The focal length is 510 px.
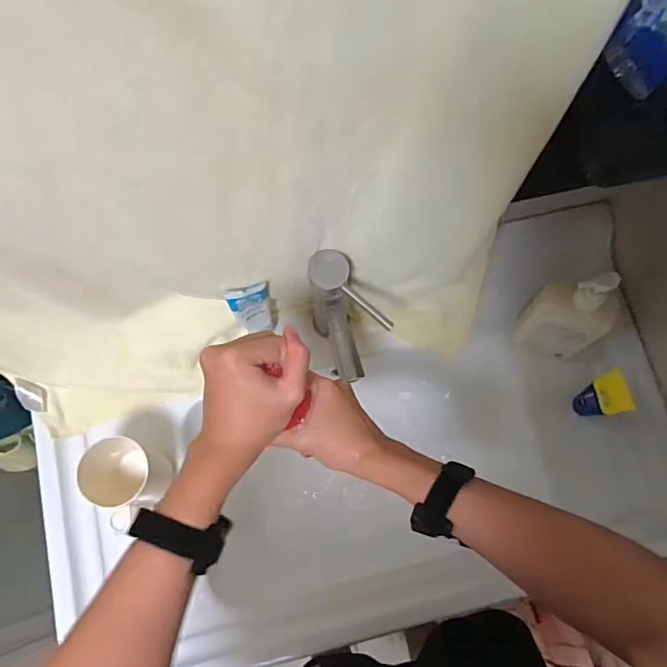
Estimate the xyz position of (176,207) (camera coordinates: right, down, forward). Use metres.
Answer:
(-0.121, -0.096, 0.417)

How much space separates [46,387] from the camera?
67.2cm

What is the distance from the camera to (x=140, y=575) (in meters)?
0.327

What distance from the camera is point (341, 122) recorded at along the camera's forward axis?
0.371 m

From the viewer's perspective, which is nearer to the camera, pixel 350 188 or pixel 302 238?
pixel 350 188

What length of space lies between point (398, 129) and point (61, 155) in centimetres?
22.7

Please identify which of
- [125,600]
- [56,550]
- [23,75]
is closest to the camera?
[23,75]

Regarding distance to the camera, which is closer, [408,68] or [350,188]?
[408,68]

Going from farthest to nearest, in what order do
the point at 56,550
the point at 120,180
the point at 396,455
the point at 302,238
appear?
the point at 56,550
the point at 302,238
the point at 396,455
the point at 120,180

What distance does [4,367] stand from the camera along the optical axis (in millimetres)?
611

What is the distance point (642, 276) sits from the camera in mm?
662

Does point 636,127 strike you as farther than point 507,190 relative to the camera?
No

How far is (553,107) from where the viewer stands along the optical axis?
14.06 inches

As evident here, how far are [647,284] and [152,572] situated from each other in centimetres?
66.2

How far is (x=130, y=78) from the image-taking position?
11.76 inches

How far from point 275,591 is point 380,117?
636 millimetres

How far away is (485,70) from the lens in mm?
337

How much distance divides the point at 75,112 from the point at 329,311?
1.103 feet

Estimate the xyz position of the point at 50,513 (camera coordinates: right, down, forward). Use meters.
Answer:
(-0.354, 0.226, 0.636)

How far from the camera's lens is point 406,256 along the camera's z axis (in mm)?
576

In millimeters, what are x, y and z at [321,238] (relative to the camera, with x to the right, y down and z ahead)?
(-11, -95, 534)

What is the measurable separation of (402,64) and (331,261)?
0.244 meters

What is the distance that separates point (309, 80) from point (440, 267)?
318 mm
